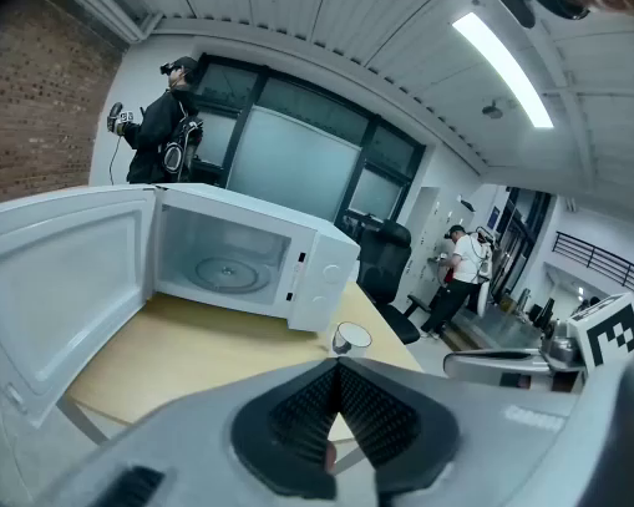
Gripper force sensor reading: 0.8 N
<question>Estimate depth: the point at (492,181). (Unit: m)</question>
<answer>It's 2.27 m away.</answer>
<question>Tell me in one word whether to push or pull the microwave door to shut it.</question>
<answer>Push</answer>
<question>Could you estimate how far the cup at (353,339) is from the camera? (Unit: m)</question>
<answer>That's 0.34 m.</answer>
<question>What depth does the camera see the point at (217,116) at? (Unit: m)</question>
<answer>2.05 m, roughly.</answer>
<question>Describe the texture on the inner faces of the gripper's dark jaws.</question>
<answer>The inner faces have a grid of small raised bumps or ridges.</answer>
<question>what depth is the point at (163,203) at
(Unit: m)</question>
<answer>Depth: 0.31 m.</answer>
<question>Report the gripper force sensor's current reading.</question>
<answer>0.8 N</answer>
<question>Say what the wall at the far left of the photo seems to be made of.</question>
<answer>The wall at the far left seems to be made of brick.</answer>
